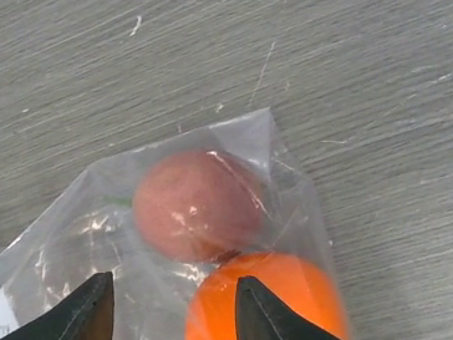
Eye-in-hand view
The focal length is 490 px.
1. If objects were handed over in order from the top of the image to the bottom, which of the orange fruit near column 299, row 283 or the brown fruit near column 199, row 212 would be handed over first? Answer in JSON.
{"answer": "the brown fruit"}
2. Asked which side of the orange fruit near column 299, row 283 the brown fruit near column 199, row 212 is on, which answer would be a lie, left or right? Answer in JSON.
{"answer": "right"}
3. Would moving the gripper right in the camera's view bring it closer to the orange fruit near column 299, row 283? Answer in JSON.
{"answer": "yes"}
